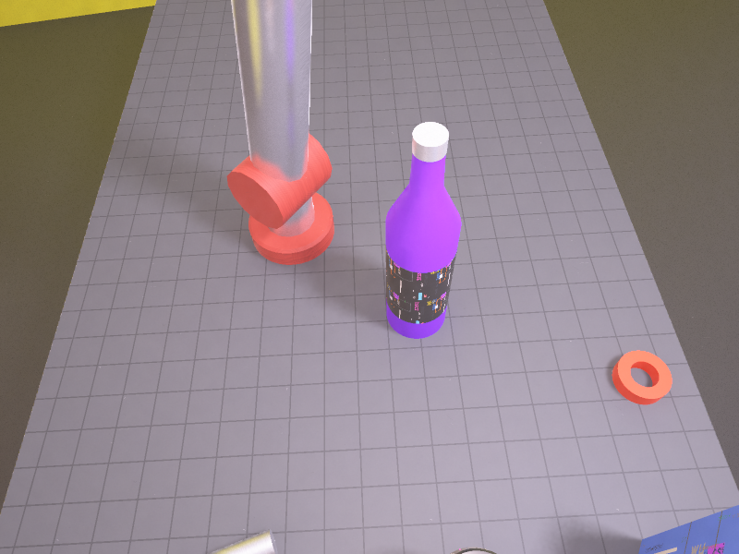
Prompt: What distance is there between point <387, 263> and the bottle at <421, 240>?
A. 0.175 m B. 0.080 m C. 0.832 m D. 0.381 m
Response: B

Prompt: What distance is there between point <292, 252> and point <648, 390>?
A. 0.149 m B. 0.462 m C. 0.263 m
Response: B

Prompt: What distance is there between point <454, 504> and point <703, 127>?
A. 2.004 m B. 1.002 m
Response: A

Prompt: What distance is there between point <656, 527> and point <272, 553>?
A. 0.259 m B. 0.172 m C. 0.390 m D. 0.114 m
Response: C

